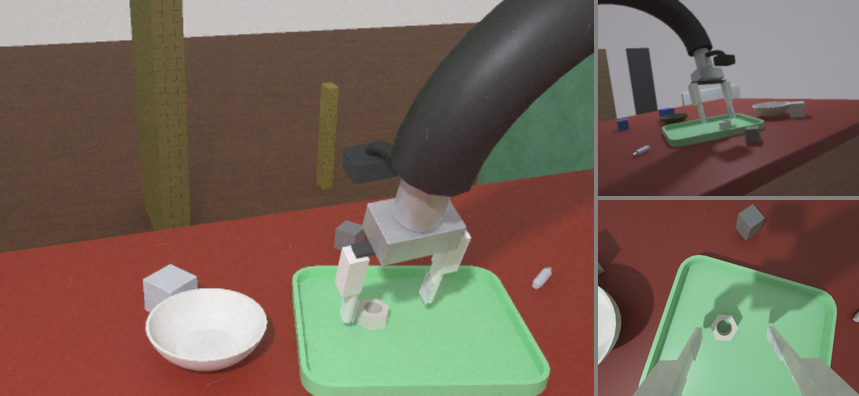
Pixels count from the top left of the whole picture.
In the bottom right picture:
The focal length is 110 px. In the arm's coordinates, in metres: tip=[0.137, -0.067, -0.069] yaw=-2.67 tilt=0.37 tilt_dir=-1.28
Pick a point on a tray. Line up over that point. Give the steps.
Tray: pixel (752, 315)
Where the gripper would land: (734, 331)
Error right in the picture ~ 0.030 m
Error up in the picture ~ 0.021 m
Picture right, in the arm's axes = (cos(yaw), sin(yaw)) = (cos(-2.67), sin(-2.67)) = (-0.891, -0.454)
Picture up, in the arm's axes = (-sin(yaw), cos(yaw)) = (0.454, -0.891)
Move = error right * picture right + error up * picture up = 0.030 * (-0.891, -0.454) + 0.021 * (0.454, -0.891) = (-0.017, -0.032) m
New position = tip + move = (0.137, -0.067) + (-0.017, -0.032) = (0.120, -0.099) m
Length of the move = sqrt((-0.017)**2 + (-0.032)**2) = 0.036 m
Lined up before moving (within 0.02 m)? 0.036 >= 0.02, so no
